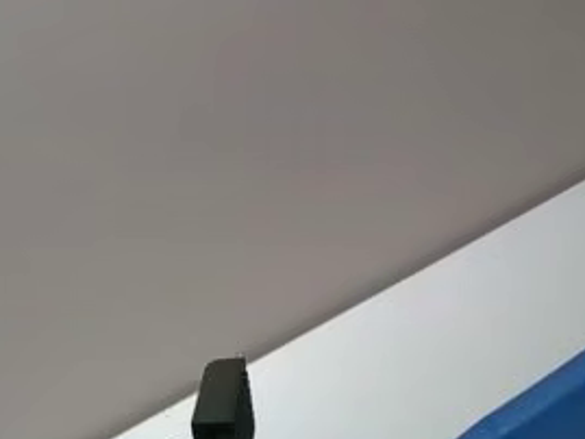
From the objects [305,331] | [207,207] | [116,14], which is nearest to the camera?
[116,14]

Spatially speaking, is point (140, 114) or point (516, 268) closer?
point (140, 114)

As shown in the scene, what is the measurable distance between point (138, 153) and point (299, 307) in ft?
0.48

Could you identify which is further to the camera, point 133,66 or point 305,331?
point 305,331

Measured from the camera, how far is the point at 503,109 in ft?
1.89

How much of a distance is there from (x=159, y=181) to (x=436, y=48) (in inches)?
7.67

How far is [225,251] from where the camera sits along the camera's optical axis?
53.9cm

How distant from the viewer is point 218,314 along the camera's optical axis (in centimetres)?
54.9

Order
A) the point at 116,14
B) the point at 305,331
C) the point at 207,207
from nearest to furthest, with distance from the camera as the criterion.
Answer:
1. the point at 116,14
2. the point at 207,207
3. the point at 305,331

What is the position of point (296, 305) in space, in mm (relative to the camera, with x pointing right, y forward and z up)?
(4, 564, -53)

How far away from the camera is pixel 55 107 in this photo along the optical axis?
48.5cm

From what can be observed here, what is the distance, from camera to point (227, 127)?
518 mm

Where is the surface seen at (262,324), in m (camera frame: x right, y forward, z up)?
(-0.018, 0.561, -0.065)

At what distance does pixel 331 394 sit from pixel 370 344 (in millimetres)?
46

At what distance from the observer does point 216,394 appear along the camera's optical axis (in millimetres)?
176

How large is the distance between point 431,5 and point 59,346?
0.30 m

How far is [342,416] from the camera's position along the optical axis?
485 mm

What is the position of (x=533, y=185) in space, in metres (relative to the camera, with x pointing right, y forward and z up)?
(0.171, 0.599, 0.023)

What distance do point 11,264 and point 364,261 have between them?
0.704 feet

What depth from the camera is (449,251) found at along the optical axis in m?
0.59

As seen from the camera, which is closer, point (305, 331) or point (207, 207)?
point (207, 207)

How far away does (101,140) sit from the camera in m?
0.50

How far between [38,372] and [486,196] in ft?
0.99
